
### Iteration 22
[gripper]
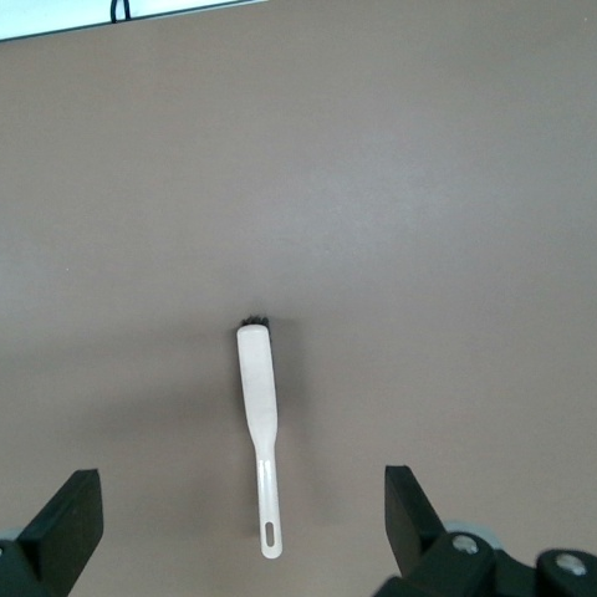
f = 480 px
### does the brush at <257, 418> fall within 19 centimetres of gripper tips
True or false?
false


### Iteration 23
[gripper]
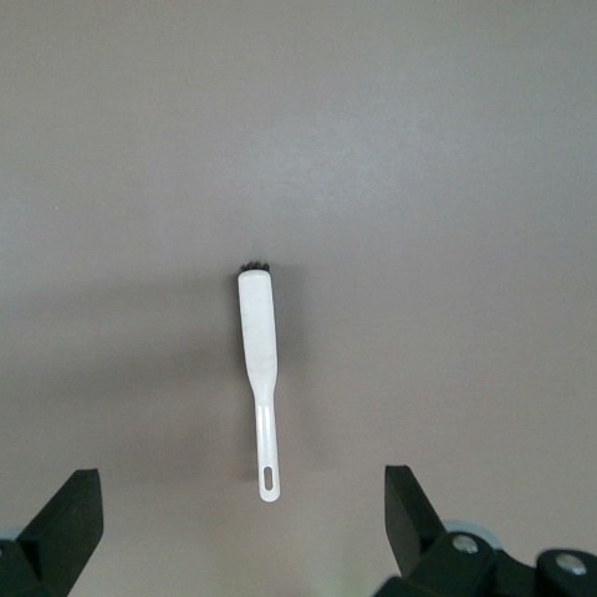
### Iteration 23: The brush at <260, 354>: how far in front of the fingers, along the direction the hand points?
41.9 centimetres

